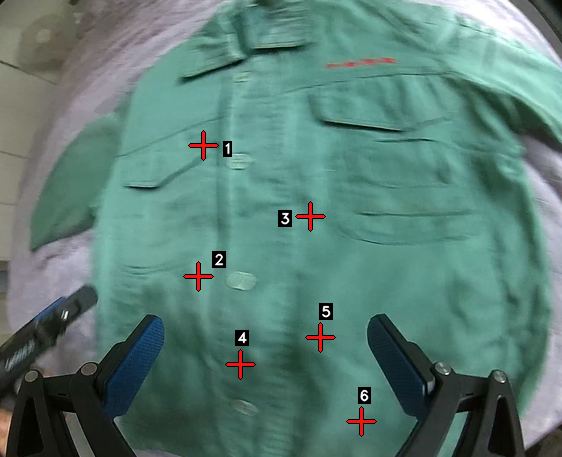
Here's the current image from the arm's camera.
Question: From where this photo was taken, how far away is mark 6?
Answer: About 0.131 meters.

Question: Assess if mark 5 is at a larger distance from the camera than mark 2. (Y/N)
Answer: N.

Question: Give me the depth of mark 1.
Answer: About 0.248 meters.

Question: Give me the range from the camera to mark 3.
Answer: About 0.195 meters.

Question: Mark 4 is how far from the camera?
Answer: About 0.165 meters.

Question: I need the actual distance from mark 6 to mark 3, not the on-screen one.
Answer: About 0.171 meters.

